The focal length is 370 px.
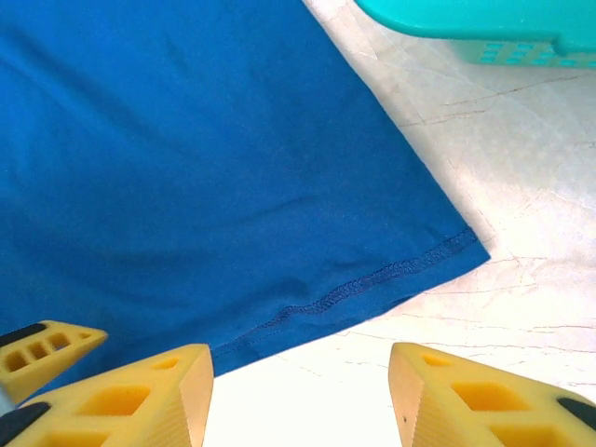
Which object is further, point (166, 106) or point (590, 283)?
point (166, 106)

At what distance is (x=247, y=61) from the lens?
22.4 centimetres

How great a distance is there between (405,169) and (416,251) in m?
0.045

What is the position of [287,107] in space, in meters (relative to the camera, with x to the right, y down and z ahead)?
(-0.004, -0.070, 0.217)

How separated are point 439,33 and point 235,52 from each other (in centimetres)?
16.2

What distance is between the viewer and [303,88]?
214 millimetres

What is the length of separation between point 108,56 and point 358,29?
7.07 inches

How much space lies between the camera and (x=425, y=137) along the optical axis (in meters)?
0.194

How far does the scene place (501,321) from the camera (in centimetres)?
18.0

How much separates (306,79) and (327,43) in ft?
0.078

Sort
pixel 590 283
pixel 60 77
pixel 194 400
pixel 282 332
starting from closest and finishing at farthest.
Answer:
pixel 194 400 → pixel 590 283 → pixel 282 332 → pixel 60 77

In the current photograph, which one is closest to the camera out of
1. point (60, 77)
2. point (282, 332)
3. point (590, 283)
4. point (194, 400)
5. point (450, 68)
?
point (194, 400)

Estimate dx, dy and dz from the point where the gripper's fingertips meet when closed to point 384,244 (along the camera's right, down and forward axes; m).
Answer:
(0.047, -0.024, 0.105)

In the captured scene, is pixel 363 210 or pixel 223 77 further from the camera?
pixel 223 77

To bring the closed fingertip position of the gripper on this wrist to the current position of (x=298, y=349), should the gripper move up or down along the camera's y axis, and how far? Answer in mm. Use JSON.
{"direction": "down", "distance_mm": 38}

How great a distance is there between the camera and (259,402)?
223 millimetres

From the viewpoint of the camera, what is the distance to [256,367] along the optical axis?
8.82 inches

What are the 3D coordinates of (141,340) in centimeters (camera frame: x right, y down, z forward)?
(-10.2, 7.7, 24.3)

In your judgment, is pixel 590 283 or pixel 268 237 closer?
pixel 590 283

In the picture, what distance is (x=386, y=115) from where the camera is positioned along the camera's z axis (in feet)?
0.658

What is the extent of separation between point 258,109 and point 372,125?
0.227ft

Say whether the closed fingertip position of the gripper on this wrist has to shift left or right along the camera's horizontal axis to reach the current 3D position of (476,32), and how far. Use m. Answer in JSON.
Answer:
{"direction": "right", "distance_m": 0.045}

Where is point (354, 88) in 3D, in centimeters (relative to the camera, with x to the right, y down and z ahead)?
(3.4, -7.7, 20.6)

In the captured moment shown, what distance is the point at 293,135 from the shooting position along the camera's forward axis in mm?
217

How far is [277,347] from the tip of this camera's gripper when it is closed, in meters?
0.132

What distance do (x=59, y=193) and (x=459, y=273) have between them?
27.3 centimetres

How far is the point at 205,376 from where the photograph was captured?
8.9 centimetres
